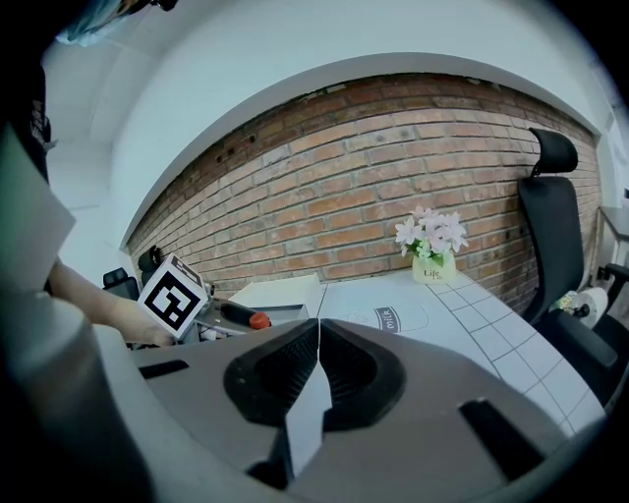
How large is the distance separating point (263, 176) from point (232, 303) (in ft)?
1.542

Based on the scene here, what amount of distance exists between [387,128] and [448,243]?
404 mm

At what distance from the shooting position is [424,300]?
297 millimetres

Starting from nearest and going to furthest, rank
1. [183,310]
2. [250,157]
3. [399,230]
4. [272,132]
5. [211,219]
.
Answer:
1. [183,310]
2. [399,230]
3. [272,132]
4. [250,157]
5. [211,219]

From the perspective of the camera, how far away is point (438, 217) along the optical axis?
0.295m

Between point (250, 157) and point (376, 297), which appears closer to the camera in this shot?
point (376, 297)

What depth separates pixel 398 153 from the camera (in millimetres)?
394

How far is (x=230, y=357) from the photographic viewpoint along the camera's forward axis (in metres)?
0.050

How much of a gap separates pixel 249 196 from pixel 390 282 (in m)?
0.606

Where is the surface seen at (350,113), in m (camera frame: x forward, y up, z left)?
(0.394, 0.459, -0.114)

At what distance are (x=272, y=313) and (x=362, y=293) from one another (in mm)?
258

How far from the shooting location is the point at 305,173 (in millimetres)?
481

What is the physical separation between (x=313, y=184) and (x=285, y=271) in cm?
34.9

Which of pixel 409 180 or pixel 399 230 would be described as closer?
pixel 399 230

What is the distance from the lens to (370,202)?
454mm

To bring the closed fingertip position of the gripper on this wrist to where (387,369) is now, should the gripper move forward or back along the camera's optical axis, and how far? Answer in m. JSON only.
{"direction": "back", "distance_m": 0.063}

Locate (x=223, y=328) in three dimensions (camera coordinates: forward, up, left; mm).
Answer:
(159, -103, 120)

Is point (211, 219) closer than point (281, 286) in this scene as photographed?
No

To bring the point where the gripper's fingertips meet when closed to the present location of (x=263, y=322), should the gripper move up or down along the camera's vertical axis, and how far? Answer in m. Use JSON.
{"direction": "down", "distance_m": 0.067}

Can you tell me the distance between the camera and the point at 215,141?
490 millimetres

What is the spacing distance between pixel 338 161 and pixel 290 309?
1.542ft

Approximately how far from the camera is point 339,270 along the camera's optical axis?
1.734 feet

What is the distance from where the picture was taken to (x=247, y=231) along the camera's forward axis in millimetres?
590

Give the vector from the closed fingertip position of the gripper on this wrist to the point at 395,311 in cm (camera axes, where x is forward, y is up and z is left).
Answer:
(19.1, -9.0, -18.4)

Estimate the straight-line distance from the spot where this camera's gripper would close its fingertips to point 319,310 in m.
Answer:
0.303

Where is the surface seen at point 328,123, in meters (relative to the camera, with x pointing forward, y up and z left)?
(0.420, 0.430, -0.041)

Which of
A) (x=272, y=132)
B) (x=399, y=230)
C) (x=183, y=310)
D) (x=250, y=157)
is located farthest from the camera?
(x=250, y=157)
